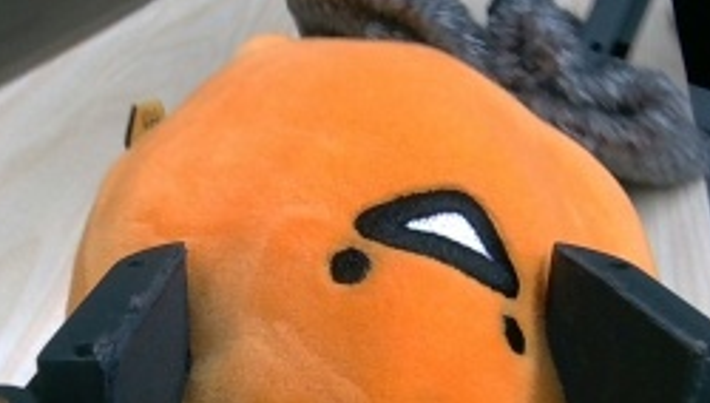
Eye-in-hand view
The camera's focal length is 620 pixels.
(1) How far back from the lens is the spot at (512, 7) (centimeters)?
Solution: Approximately 17.7 cm.
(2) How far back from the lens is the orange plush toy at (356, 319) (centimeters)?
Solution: Approximately 9.2 cm.
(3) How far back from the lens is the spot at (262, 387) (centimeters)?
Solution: Approximately 8.8 cm.
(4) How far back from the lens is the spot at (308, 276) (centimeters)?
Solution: Approximately 9.4 cm.
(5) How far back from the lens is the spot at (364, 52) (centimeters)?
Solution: Approximately 12.4 cm.
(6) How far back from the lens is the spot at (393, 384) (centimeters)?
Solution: Approximately 8.9 cm.
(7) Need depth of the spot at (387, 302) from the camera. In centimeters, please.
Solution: Approximately 9.3 cm.
